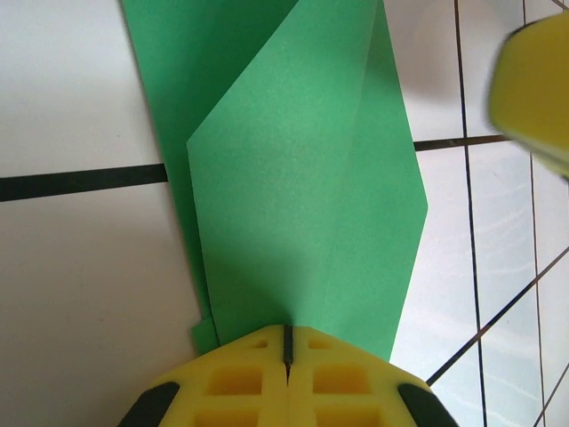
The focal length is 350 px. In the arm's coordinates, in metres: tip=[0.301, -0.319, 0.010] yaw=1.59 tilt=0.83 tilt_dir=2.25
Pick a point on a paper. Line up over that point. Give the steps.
Paper: pixel (311, 205)
Going straight down, the gripper lands at: (278, 339)
Gap right in the picture ≈ 0.009 m
Gap up in the picture ≈ 0.037 m
Picture right, in the arm's axes = (cos(yaw), sin(yaw)) = (cos(1.59), sin(1.59)) = (-0.019, 1.000)
Picture up, in the arm's axes = (-sin(yaw), cos(yaw)) = (-1.000, -0.019)
Move = gap right * picture right + gap up * picture up = 0.009 * (-0.019, 1.000) + 0.037 * (-1.000, -0.019) = (-0.037, 0.008) m
Goal = tip + move = (0.301, -0.319) + (-0.037, 0.008) = (0.264, -0.311) m
Length of the move = sqrt((-0.037)^2 + 0.008^2) = 0.038 m
Already lined up (within 0.02 m)? 0.038 >= 0.02, so no
